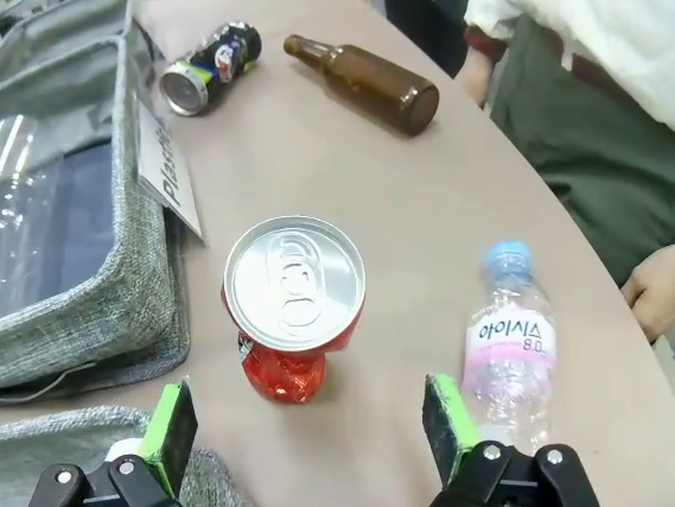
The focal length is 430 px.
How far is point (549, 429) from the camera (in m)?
0.22
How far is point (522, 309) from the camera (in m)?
0.21
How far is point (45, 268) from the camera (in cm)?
30.6
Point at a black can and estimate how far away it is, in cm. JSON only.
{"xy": [198, 77], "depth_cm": 38.6}
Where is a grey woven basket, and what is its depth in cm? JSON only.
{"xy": [112, 331], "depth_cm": 20.6}
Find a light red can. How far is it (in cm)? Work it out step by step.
Position in the image: (293, 287)
Opposite edges: (222, 294), (357, 321)
Size in the image = √((357 - 222)² + (321 - 294)²) = 138 px
Real size ≈ 4.8 cm
Depth = focal length · real size / size in the image = 430 · 4.8 / 138 = 15.0 cm
